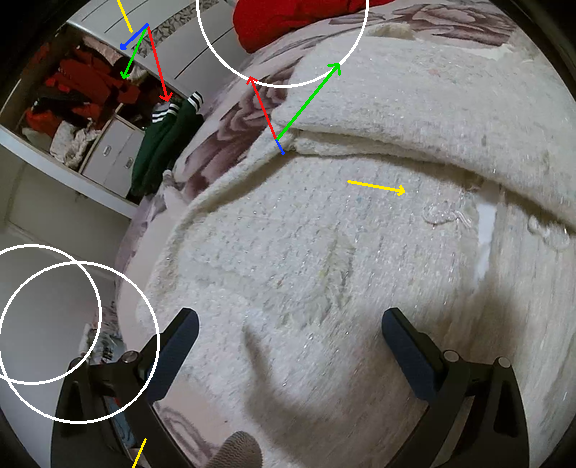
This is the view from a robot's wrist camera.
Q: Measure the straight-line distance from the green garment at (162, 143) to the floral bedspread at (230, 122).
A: 0.288m
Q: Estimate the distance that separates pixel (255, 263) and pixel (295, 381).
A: 0.087m
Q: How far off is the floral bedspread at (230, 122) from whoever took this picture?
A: 0.383m
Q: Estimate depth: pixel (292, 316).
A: 0.129m
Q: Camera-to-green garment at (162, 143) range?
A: 0.512m
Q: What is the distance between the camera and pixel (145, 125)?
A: 1.086m
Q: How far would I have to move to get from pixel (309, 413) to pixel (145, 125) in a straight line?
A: 1.670m
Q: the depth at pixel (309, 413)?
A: 0.097m
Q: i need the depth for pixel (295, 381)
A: 0.111m
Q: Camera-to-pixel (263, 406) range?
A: 0.113m
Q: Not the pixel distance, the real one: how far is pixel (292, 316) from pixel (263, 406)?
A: 0.066m
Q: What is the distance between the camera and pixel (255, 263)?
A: 0.159m
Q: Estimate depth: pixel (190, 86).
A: 1.024m
